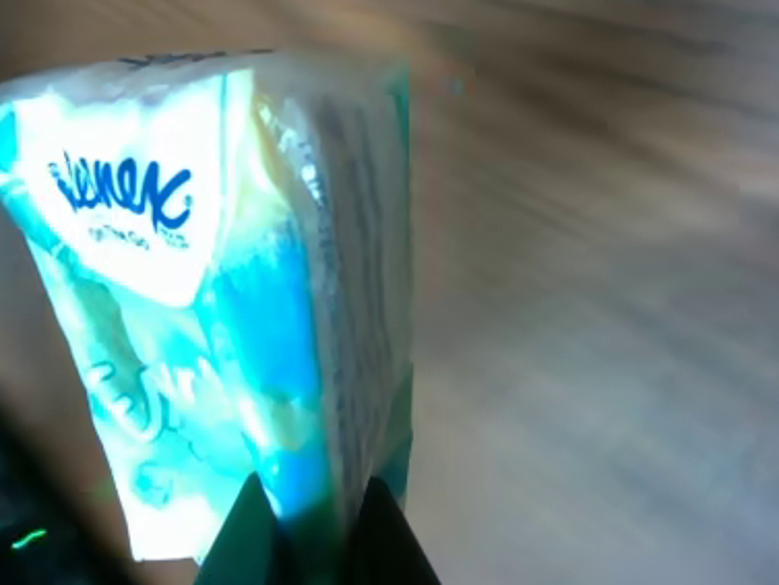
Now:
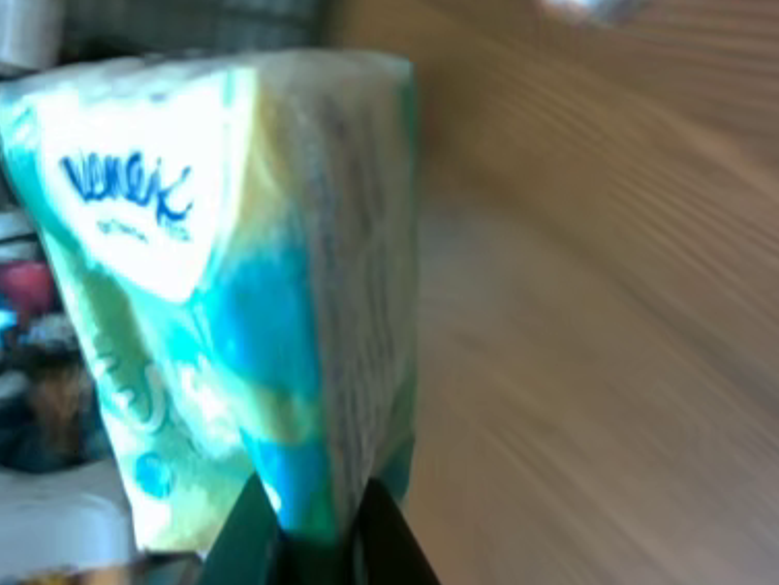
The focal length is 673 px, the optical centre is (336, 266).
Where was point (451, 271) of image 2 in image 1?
hidden
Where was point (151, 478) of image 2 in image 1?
moved
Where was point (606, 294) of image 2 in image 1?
hidden
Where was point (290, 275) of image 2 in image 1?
moved
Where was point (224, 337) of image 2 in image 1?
moved
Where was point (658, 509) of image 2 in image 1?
[473, 544]
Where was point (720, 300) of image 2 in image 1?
[493, 270]
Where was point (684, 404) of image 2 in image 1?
[477, 414]
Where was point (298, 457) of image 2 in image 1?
moved
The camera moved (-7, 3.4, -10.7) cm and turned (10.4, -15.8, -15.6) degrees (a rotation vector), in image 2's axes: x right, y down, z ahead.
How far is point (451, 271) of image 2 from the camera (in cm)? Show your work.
In image 1: hidden, so can't triangulate
Depth by eye ≈ 41.3 cm
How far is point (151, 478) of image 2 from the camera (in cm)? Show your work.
In image 1: it moved, so can't triangulate
Depth by eye ≈ 11.4 cm
